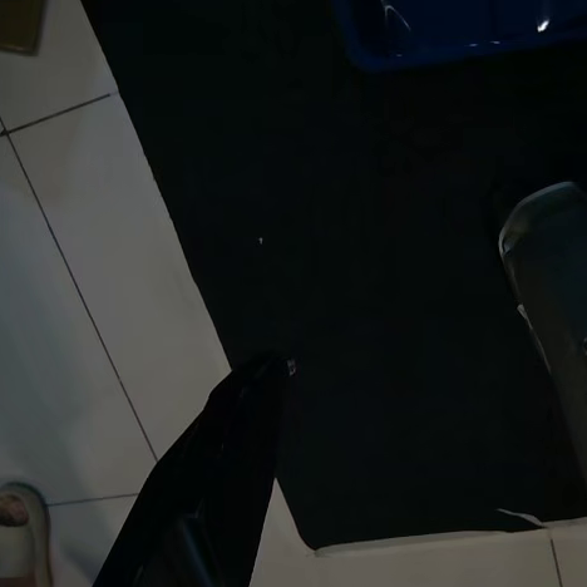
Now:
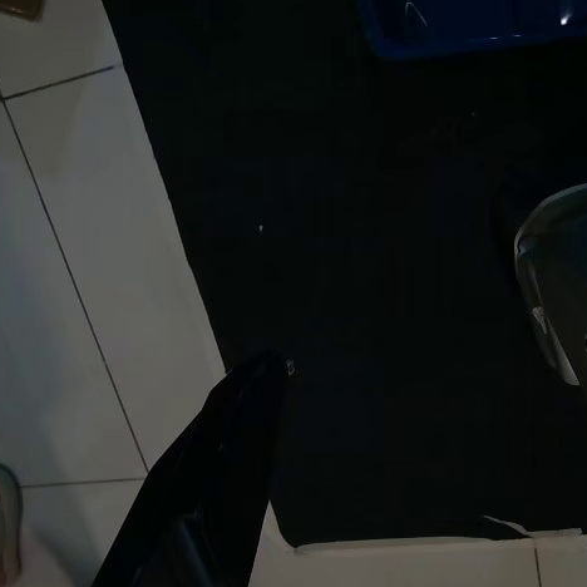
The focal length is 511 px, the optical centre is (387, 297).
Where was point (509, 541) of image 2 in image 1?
[524, 532]
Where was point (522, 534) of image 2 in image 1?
[536, 525]
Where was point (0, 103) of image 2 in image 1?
[4, 136]
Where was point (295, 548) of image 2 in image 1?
[315, 551]
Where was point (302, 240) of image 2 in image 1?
[302, 250]
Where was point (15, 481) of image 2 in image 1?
[41, 499]
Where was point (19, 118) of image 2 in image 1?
[23, 150]
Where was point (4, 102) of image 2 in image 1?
[8, 135]
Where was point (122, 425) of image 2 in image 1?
[140, 440]
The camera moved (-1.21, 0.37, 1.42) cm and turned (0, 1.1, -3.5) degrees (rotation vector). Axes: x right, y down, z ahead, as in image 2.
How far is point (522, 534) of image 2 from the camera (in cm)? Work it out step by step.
In image 1: (536, 525)
Lens distortion: small
Corrected for the turn = (536, 525) rotated by (0, -1.1, 3.5) degrees = (511, 532)
Parallax in x = 511 - 522 = -11 px
Pixels from centre = 511 - 387 = 124 px
Depth = (focal length · move right - pixels from centre · move ahead) / parallax = (511 · (-1.21) - 124 · 1.42) / (-11) = (-618.31 - 176.08) / (-11) = -794.39 / (-11) = 72.2 cm
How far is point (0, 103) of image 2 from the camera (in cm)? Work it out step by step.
In image 1: (4, 136)
Lens distortion: small
Corrected for the turn = (4, 136) rotated by (0, -1.1, 3.5) degrees = (-1, 110)
Parallax in y = 110 - 103 = 7 px, too small to triangulate
Depth ≈ 65.8 cm
